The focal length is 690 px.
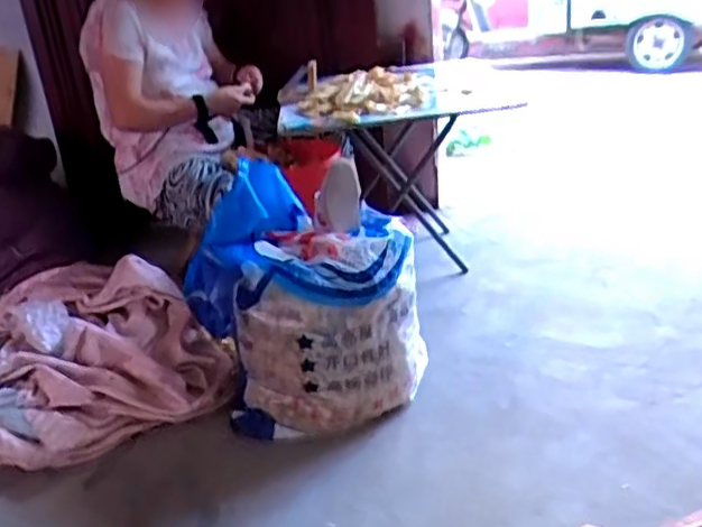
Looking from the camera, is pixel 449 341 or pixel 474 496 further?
pixel 449 341

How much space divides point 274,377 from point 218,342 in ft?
1.108

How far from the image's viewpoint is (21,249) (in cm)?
203.5

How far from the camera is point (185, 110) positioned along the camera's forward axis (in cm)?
185.4

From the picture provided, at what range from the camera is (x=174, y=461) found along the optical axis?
4.259 feet

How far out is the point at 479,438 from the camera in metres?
1.273

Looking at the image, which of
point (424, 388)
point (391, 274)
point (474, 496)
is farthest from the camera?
point (424, 388)

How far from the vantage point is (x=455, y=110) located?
1.840m

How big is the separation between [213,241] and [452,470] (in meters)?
0.608

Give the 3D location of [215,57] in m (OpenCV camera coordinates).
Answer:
(-0.405, -0.616, 2.068)

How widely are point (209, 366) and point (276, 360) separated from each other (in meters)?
0.303

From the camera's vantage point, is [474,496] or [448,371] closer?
[474,496]

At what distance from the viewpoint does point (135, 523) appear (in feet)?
3.798

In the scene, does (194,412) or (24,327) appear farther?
(24,327)

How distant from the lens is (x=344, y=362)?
49.28 inches

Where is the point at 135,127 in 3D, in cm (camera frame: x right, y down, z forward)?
(-57.5, -36.3, 184.1)

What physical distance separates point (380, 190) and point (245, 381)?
82.9cm

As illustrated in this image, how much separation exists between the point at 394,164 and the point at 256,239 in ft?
2.657

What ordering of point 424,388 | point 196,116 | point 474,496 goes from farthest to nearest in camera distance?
point 196,116 > point 424,388 > point 474,496

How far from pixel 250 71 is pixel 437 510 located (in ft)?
4.286

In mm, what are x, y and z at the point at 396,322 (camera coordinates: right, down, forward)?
(85, 111, 1300)

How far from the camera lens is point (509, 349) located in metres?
1.566

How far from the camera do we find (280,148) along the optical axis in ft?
6.601
